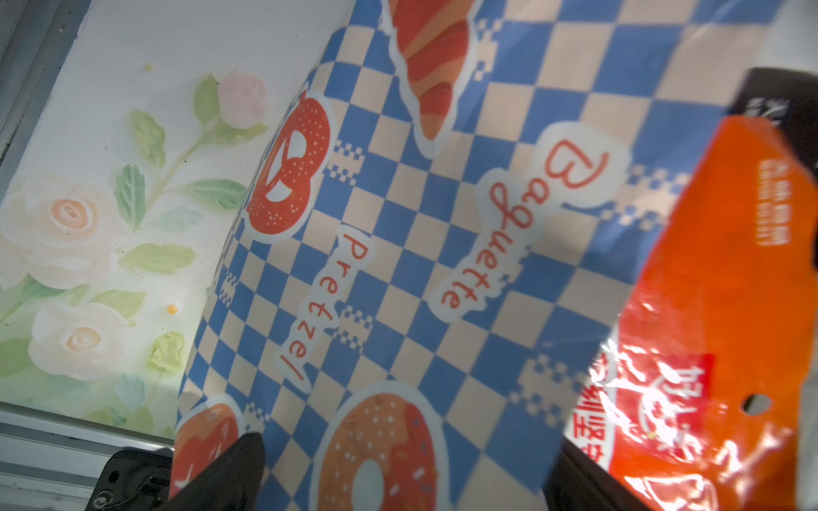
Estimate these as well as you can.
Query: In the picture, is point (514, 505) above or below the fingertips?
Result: below
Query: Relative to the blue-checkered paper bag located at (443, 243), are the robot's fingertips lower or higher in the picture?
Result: lower
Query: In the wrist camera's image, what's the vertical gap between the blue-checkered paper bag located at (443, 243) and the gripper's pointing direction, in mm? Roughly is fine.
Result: up 60 millimetres
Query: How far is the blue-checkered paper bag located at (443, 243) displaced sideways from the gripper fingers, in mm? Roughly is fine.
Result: right 11 millimetres
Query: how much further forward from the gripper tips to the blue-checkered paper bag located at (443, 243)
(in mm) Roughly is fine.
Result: 9 millimetres
